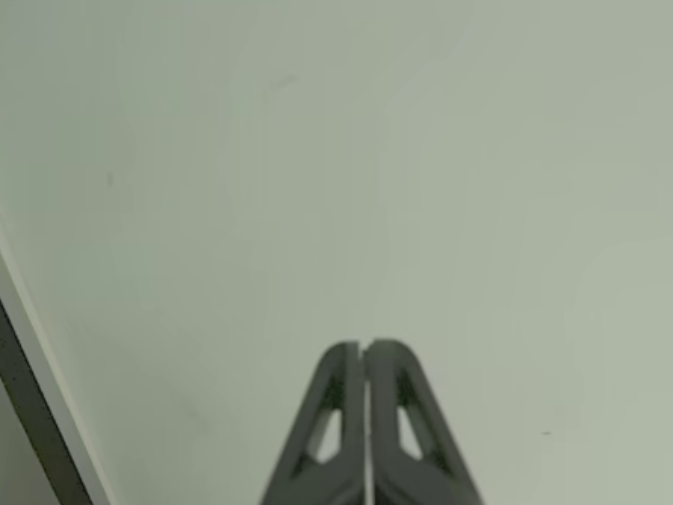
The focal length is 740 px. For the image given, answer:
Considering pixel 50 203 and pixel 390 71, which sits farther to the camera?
pixel 50 203

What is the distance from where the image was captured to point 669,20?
0.59m

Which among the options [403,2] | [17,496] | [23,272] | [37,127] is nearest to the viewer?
[403,2]

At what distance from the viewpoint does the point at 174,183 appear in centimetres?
69.8

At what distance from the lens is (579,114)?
2.069 feet

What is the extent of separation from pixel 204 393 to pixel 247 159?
0.29 meters

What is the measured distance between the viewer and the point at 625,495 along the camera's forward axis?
83.3 cm

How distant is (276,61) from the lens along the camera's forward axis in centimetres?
63.5

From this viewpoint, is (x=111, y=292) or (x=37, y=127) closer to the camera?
(x=37, y=127)

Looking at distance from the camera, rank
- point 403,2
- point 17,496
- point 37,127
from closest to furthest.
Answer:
point 403,2
point 37,127
point 17,496

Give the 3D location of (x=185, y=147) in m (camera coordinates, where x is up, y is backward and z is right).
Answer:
(0.095, -0.680, -0.137)

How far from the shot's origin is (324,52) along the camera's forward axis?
62.7cm

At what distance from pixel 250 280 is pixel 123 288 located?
13.5 cm

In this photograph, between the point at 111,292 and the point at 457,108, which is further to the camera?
the point at 111,292

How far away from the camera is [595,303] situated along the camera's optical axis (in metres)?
0.72

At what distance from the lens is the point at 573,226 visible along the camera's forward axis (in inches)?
26.79

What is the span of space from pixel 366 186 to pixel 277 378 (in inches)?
9.73

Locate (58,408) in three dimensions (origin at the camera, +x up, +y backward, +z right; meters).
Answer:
(-0.178, -0.833, -0.316)

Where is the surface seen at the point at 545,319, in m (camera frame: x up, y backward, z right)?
(-0.067, -0.732, 0.209)

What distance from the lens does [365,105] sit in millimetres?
645

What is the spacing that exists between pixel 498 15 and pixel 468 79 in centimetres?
5.5

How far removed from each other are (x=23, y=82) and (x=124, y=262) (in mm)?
190

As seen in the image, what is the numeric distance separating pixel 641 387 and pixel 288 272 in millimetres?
388
